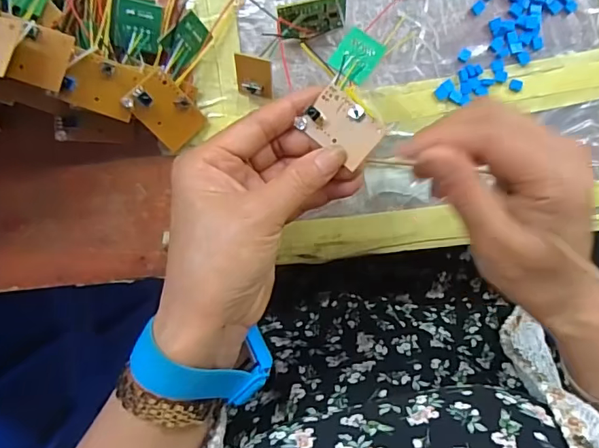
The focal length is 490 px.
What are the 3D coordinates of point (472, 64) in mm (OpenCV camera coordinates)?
(119, -109, 317)

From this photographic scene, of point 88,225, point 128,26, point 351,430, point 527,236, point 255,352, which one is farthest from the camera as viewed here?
point 88,225

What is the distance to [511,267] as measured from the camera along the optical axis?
8.52 inches

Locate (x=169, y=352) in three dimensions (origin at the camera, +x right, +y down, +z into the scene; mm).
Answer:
(-58, 59, 237)

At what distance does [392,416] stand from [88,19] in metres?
0.28

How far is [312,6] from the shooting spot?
299mm

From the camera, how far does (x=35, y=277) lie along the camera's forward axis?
1.128ft

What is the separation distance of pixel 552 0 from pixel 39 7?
322 millimetres

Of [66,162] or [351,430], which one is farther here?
[66,162]

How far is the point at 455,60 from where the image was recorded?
321 mm

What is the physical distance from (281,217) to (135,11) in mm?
173

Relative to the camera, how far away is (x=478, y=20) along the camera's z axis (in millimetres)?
319

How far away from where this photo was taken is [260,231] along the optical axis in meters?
0.23

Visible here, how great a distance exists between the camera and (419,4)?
32.1cm

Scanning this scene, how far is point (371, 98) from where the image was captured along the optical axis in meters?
0.32

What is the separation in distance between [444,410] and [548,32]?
0.26 metres

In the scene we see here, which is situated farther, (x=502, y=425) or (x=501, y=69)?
(x=501, y=69)

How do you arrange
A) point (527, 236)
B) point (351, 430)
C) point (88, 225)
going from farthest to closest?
point (88, 225) > point (351, 430) > point (527, 236)

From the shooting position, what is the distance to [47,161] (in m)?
0.33

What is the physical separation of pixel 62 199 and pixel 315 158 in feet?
0.60

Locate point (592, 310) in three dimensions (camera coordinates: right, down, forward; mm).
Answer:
(147, 44, 230)

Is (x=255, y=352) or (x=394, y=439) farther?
(x=255, y=352)

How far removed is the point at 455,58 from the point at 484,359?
8.62 inches
